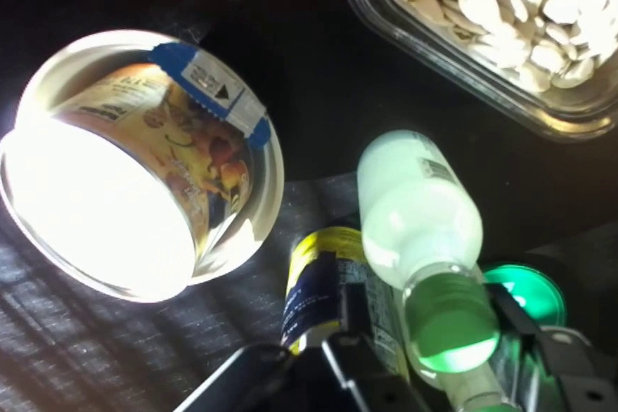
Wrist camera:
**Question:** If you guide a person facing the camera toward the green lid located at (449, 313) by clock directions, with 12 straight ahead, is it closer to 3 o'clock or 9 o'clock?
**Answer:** 9 o'clock

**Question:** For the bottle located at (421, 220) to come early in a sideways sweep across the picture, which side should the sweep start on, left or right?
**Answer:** right

